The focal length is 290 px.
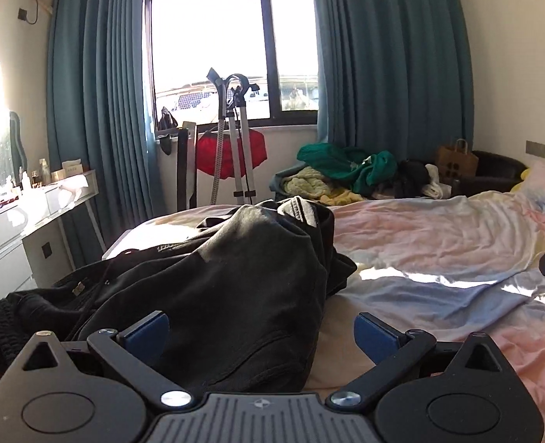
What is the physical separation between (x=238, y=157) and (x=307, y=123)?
2.302 ft

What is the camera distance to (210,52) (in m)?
1.844

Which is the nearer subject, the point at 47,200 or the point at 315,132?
the point at 47,200

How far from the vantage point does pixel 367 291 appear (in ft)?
1.494

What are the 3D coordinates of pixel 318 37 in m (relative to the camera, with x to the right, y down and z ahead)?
(0.309, -1.223, 1.633)

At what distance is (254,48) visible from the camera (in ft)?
6.032

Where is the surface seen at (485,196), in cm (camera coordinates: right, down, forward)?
(81.5, -11.3, 89.5)

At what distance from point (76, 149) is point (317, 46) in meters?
1.782

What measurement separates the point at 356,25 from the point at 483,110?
1157 mm

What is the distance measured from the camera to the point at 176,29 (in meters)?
1.763

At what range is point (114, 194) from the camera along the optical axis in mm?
1809

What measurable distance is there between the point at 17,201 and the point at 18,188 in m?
0.248

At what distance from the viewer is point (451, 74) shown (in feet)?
5.669

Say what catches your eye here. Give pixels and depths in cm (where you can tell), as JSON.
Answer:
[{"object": "white dresser", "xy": [7, 239]}, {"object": "crumpled black garment", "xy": [220, 285], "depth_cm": 34.2}, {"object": "garment steamer stand", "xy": [236, 137]}]

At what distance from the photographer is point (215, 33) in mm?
1793

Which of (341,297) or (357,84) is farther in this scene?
(357,84)

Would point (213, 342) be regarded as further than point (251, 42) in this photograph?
No

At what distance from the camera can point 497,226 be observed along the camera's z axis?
2.194 ft
